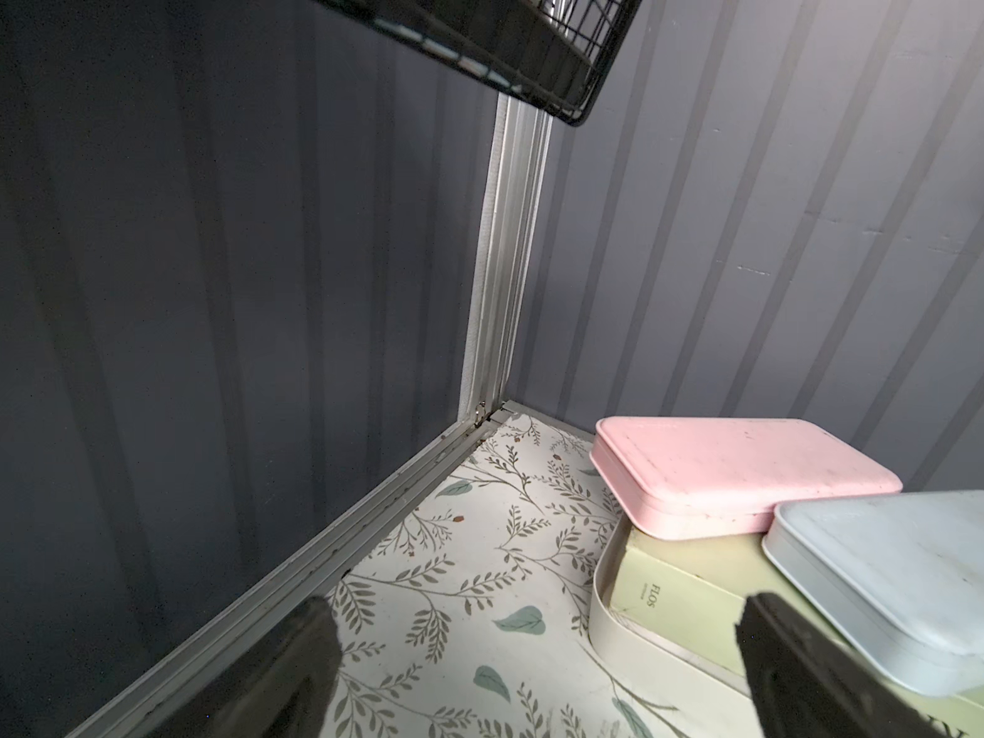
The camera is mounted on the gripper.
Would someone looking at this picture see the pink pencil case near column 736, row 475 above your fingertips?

Yes.

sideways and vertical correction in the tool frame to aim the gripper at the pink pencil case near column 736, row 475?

Right by 11.5 centimetres / down by 7.0 centimetres.

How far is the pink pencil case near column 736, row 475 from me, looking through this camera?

Roughly 24.3 centimetres.

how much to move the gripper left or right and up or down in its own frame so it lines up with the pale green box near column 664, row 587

Right by 6.5 centimetres / down by 9.9 centimetres.

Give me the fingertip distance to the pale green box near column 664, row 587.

Roughly 14.6 centimetres.

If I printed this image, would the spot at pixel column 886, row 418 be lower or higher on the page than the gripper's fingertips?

Higher.

